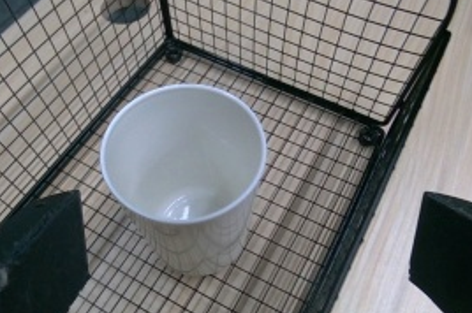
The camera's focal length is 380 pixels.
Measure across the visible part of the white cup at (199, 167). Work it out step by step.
True size: about 7.0 cm
Opposite edges: (133, 218), (260, 121)
Size in pixels = sqrt((260 - 133)^2 + (218 - 121)^2) = 160 px
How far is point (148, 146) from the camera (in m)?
0.209
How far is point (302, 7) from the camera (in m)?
0.371
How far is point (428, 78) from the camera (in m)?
0.191
